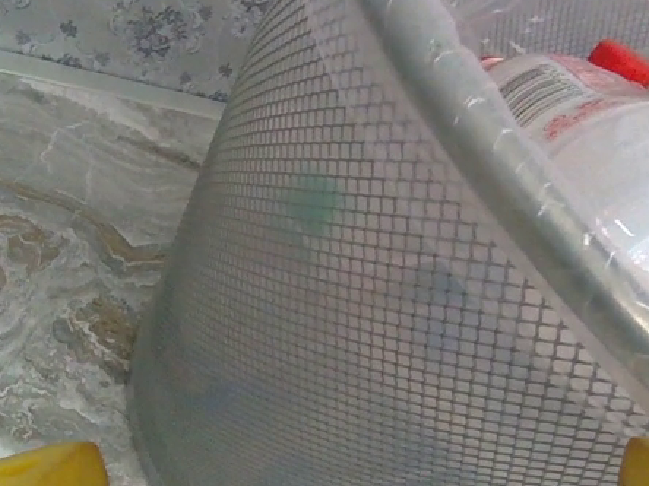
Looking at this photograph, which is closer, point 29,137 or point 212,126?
point 29,137

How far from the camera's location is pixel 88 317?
329 mm

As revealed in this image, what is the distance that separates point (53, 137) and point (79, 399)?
0.576ft

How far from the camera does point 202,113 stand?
464 mm

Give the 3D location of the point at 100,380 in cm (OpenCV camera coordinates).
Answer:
(-12.1, 7.4, 31.3)

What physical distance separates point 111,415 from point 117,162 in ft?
0.56

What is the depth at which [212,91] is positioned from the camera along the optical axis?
0.48 meters

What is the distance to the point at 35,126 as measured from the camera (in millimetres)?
379

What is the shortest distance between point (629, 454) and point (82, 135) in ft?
1.26

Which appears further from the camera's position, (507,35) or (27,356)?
(27,356)

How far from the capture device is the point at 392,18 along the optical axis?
3.62 inches

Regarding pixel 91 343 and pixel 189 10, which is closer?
pixel 91 343

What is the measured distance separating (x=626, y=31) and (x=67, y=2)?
1.148 feet

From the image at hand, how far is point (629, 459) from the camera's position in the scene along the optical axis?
0.09m

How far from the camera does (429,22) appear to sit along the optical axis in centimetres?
9.0

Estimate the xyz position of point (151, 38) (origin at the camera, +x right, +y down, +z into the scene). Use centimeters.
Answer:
(-12.8, -15.2, 43.4)

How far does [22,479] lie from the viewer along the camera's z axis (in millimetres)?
77
